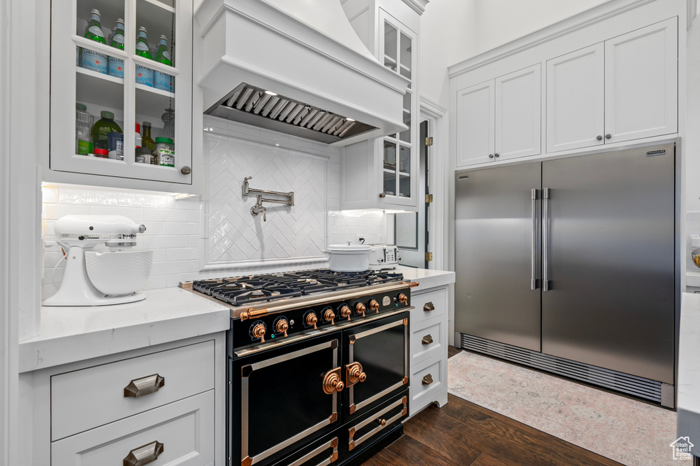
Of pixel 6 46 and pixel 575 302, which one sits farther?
pixel 575 302

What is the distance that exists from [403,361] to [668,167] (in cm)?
219

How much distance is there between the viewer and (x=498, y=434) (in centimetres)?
196

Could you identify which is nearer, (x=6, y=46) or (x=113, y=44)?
(x=6, y=46)

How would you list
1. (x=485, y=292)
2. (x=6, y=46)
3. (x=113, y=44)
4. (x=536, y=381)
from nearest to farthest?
(x=6, y=46), (x=113, y=44), (x=536, y=381), (x=485, y=292)

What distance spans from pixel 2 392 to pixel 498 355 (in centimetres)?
322

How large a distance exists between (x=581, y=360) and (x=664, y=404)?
498 millimetres

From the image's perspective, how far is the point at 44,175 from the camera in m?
1.19

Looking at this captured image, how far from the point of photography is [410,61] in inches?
99.7

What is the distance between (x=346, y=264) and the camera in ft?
6.95

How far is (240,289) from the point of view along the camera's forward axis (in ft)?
4.85

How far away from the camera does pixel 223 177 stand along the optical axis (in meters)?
1.94

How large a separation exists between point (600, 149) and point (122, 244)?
3.11 metres

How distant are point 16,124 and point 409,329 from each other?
1.84m

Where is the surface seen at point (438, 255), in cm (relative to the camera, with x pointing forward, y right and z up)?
(334, 87, -22)

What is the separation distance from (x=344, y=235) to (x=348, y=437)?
1.38m

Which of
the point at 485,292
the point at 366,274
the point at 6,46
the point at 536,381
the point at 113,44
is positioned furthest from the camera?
the point at 485,292

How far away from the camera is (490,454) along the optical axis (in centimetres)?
178

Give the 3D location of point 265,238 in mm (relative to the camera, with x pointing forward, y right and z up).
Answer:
(2127, -528, -36)

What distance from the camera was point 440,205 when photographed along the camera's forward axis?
3.37 metres

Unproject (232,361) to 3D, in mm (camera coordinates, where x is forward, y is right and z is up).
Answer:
(1234, -428, -468)

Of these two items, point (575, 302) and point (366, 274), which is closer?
point (366, 274)

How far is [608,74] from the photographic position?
8.27 feet
